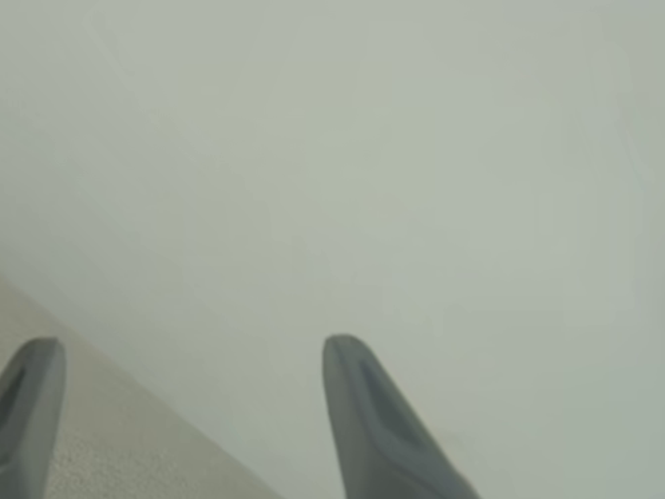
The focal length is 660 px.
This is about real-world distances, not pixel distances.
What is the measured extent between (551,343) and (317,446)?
32.7 centimetres

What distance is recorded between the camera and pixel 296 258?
710mm

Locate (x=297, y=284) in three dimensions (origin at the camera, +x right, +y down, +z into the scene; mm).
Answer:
(-40, 38, 726)

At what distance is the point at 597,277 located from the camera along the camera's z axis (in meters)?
0.854

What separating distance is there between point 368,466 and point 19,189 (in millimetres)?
585

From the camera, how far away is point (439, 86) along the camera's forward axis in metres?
0.670

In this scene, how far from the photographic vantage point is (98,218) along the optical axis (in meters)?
0.617

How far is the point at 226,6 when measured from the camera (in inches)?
22.50

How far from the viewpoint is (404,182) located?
0.707 meters

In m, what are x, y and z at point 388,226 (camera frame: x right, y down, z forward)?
(0.057, -0.023, 0.727)

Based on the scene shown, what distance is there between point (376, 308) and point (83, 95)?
0.399 meters

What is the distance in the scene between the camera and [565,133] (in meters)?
0.740

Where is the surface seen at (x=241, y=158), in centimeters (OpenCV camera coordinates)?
(-8.9, -8.8, 63.8)

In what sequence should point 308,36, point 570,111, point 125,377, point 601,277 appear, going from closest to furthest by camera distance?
1. point 125,377
2. point 308,36
3. point 570,111
4. point 601,277

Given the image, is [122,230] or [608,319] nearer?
[122,230]

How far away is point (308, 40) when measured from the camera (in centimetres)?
60.8

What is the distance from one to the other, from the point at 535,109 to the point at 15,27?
0.502m

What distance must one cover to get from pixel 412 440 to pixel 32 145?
1.876 ft

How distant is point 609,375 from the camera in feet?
3.111

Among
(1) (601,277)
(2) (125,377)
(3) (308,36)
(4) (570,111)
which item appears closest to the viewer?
(2) (125,377)

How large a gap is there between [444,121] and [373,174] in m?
0.085

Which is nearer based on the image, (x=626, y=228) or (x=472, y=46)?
(x=472, y=46)
